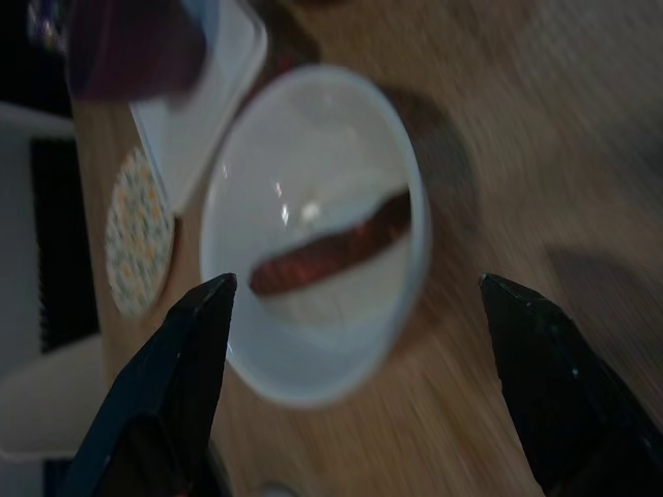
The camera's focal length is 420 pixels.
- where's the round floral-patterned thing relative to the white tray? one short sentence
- It is next to the white tray, on the table.
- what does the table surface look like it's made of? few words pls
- Wood or wood-look laminate
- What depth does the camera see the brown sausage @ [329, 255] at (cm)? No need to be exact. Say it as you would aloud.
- Twenty centimetres
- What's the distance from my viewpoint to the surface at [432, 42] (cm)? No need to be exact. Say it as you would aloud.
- Twenty centimetres
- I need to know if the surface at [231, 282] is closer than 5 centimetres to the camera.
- No
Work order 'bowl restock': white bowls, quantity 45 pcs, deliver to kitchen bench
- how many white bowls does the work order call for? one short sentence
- The work order calls for 45 white bowls.
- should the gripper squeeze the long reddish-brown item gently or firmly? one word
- Gently
